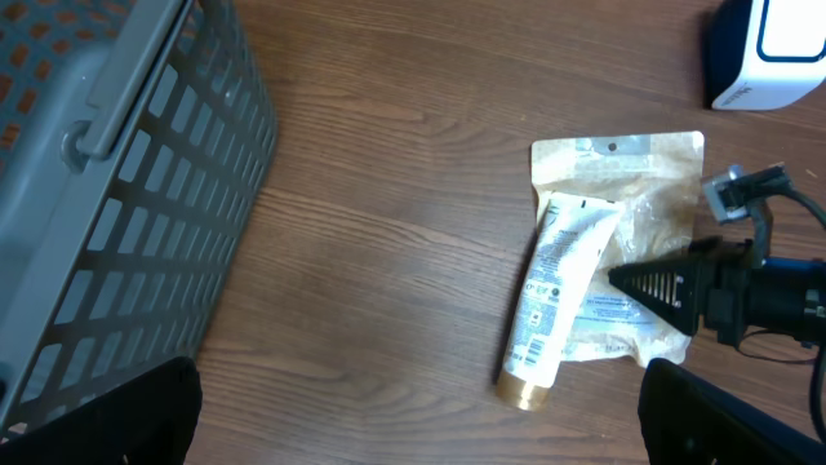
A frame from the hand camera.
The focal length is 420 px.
Q1. Is the tube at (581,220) leftward or rightward of the gripper? Format: JSON
A1. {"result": "right"}

Q2. distance left right from fingers to the grey plastic lattice basket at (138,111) (centimeters)? Format: JSON Use signs: + is right.
A2. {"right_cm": -12.6}

Q3. How far is the tube in front of your fingers, counting only the gripper's forward direction (centimeters)? Format: JSON
A3. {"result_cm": 30.9}

Q4. What up/down adjustment of the end effector, in its own frame, centers it on the grey plastic lattice basket (centimeters)? Format: JSON Positive means up.
A4. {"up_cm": 3.9}

